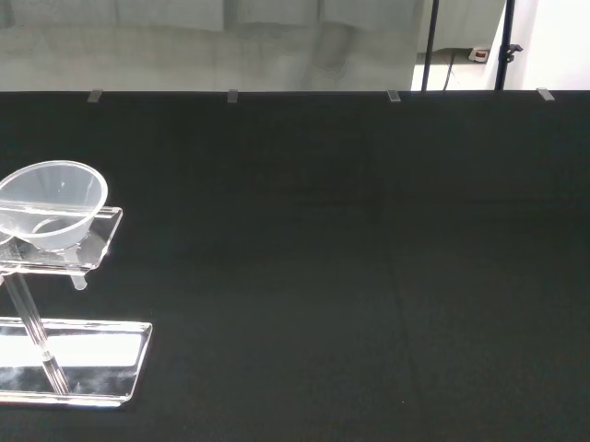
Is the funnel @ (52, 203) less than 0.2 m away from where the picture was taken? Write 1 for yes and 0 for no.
0
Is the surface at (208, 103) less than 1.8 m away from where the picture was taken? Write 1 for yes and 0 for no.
1
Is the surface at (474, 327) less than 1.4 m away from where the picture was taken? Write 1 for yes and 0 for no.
1
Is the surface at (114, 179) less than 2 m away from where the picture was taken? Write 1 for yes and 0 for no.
1
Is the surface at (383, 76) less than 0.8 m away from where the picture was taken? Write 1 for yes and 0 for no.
0
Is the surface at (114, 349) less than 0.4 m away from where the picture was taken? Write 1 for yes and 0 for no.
0
